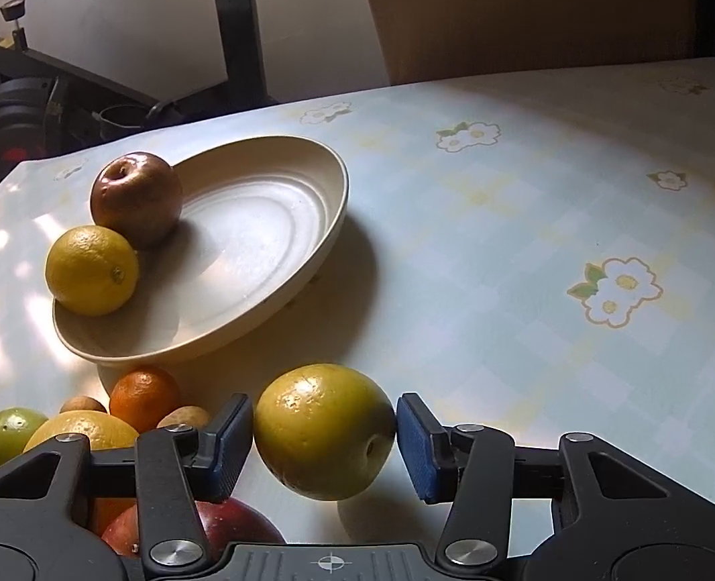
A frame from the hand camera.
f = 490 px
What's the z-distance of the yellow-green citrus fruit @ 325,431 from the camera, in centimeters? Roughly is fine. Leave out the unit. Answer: 13
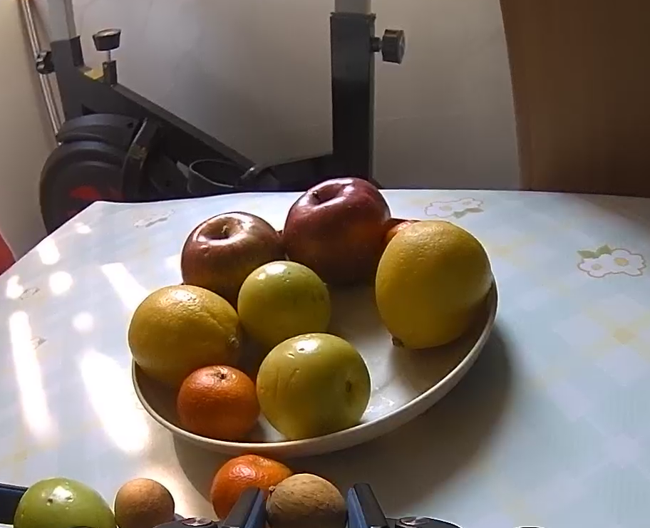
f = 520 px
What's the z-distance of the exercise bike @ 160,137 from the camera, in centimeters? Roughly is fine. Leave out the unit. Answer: 96
